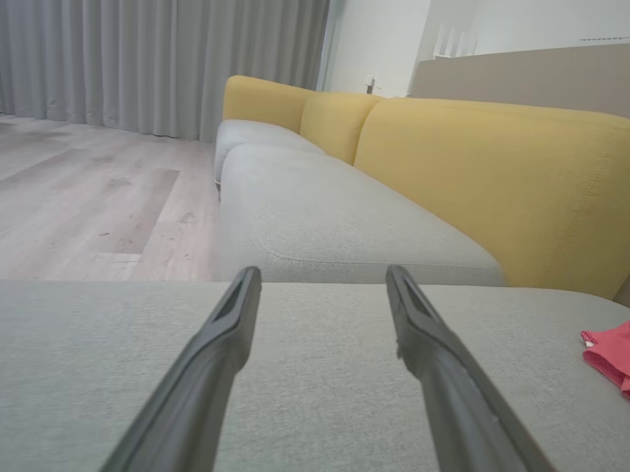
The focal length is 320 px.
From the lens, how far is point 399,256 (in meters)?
0.584

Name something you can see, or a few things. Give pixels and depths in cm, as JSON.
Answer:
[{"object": "yellow backrest", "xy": [504, 176], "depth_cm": 76.1}]

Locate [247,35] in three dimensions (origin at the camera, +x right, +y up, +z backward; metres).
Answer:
(-0.645, 1.910, -3.109)

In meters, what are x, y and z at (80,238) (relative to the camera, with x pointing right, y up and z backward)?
(-0.805, -0.010, -1.098)

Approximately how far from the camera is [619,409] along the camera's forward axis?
0.805 feet

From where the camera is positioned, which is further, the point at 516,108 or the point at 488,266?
the point at 516,108

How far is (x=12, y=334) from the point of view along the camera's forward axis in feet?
0.740

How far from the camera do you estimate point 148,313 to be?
275mm

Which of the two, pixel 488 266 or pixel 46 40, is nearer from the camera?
pixel 488 266

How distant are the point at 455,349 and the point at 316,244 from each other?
0.482 m

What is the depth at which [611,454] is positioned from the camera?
0.662 ft

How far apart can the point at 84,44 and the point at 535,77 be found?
3.428 meters

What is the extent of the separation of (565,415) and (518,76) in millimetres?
1217

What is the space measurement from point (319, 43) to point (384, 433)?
12.326ft

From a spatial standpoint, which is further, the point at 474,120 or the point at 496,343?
the point at 474,120

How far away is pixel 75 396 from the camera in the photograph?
0.185m

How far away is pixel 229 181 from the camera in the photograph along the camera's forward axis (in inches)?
41.49

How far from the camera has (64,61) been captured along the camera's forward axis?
280.5cm
